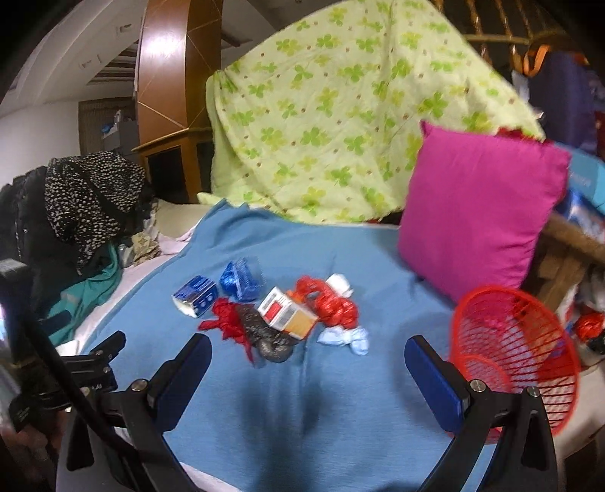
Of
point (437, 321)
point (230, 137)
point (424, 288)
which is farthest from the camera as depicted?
point (230, 137)

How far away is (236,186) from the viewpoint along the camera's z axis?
43.77 inches

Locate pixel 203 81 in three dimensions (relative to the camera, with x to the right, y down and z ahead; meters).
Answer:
(-0.553, -1.003, 0.862)

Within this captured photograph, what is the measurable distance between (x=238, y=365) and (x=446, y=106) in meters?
0.849

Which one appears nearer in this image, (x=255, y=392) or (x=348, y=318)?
(x=255, y=392)

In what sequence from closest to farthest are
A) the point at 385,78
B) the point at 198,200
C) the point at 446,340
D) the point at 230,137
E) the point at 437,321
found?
the point at 446,340, the point at 437,321, the point at 385,78, the point at 230,137, the point at 198,200

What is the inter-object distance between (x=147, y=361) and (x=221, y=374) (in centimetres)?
16.0

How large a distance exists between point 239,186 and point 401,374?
1.095 m

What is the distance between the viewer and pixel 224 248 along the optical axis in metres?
0.702

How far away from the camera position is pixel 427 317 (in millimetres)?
401

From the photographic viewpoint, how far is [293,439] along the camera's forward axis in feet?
0.752

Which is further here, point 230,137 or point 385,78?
point 230,137

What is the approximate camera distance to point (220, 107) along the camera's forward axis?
0.901m

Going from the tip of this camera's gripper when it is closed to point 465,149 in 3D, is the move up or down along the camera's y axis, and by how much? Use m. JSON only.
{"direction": "up", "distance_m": 0.261}

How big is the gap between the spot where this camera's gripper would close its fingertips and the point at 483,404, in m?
0.099

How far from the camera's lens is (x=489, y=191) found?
0.283 m

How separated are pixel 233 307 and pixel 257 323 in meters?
0.104

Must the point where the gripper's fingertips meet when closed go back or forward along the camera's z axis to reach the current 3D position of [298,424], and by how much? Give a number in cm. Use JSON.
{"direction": "forward", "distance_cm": 11.8}

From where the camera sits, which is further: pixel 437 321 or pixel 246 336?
pixel 437 321

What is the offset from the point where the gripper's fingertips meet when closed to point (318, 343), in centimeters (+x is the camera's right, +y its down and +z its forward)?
(1.9, 9.0, 23.9)

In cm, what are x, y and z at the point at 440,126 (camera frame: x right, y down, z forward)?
(41.6, -43.3, 53.2)

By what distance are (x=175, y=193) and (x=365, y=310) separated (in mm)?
1133

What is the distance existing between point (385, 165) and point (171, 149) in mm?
1033

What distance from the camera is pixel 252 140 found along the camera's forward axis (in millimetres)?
961

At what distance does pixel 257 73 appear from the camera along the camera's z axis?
0.860 metres

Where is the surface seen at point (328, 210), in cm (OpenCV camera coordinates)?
(9.0, -23.0, 93.4)

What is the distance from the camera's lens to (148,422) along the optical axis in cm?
4.6
